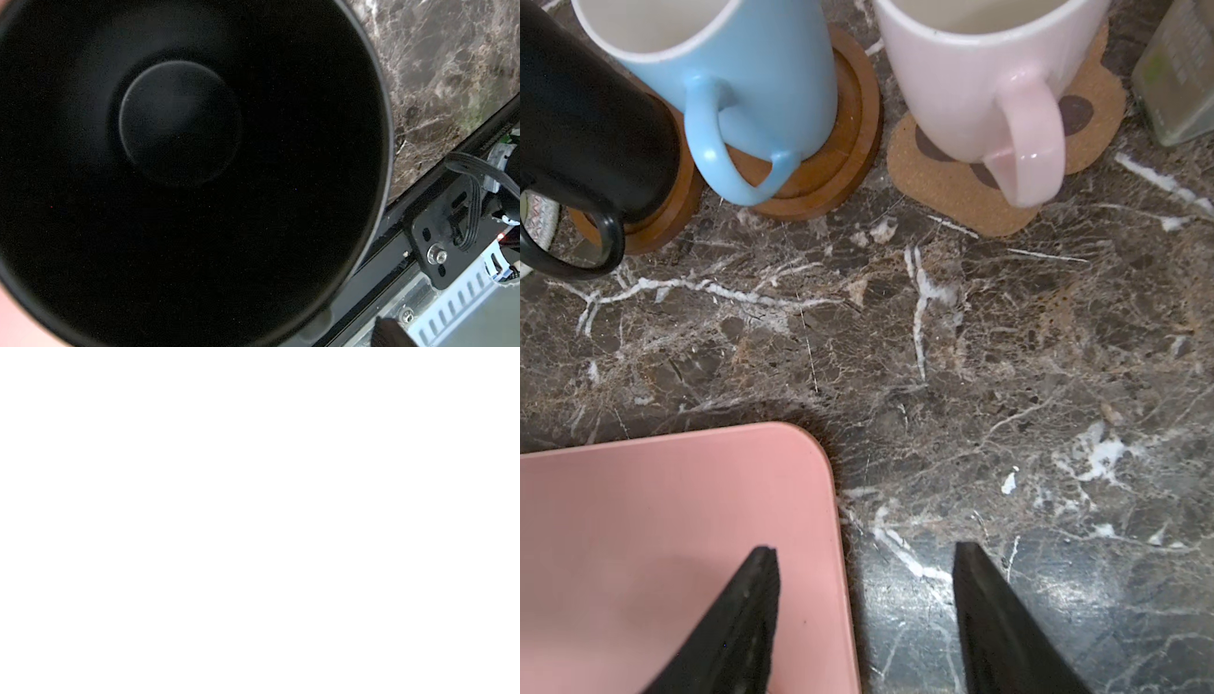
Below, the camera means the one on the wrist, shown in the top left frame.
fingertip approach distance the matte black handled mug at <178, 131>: 8 cm
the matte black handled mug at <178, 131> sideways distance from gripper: 4 cm left
